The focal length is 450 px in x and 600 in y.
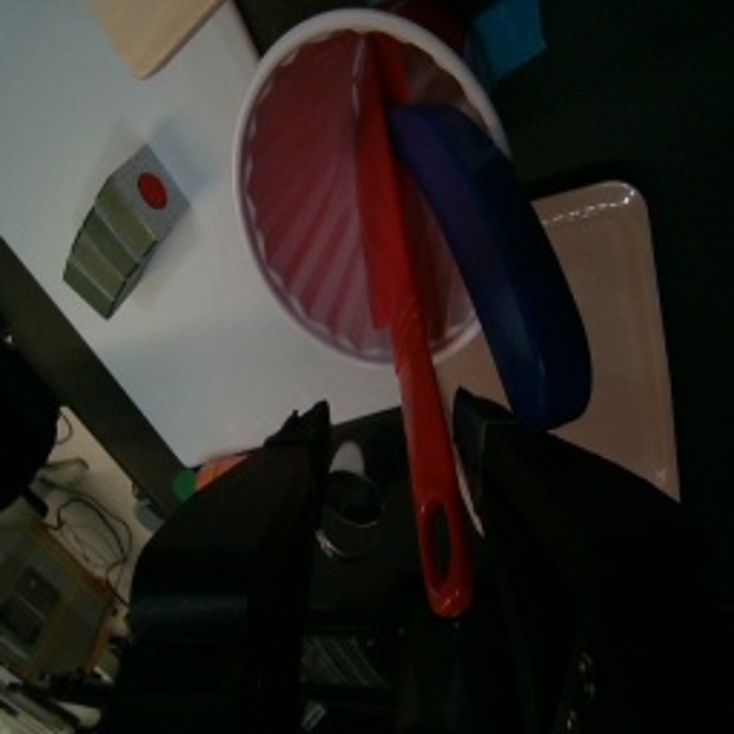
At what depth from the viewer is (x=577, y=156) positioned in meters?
0.225

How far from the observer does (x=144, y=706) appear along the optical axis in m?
0.065

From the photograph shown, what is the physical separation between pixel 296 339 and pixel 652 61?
241 mm

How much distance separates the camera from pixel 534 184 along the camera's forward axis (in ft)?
0.781

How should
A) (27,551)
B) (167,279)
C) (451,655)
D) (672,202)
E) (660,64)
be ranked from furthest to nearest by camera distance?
(27,551) > (451,655) > (167,279) > (672,202) > (660,64)

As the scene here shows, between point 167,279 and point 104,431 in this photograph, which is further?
point 104,431

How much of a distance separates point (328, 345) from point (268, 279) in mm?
31

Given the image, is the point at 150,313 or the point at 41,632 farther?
the point at 41,632

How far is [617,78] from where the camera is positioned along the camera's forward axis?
20.4 centimetres

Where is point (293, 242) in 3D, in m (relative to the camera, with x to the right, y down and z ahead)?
(-0.032, -0.040, 0.189)

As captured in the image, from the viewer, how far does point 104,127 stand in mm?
281

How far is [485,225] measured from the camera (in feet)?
0.370

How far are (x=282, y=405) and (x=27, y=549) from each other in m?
2.880

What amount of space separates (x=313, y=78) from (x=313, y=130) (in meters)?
0.020

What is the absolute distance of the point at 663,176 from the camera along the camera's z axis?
0.219m

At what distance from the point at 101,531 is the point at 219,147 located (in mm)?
2715

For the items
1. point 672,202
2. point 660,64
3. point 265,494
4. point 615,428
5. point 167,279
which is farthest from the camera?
point 167,279

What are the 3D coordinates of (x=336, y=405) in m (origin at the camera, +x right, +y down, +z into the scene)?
(-0.026, 0.022, 0.358)

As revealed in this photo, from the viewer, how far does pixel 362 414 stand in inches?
13.98

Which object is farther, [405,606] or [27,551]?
[27,551]

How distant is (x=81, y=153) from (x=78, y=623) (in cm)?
311.9

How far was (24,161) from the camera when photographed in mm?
311

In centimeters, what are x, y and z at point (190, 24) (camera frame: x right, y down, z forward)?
(-5.4, -7.8, 13.4)
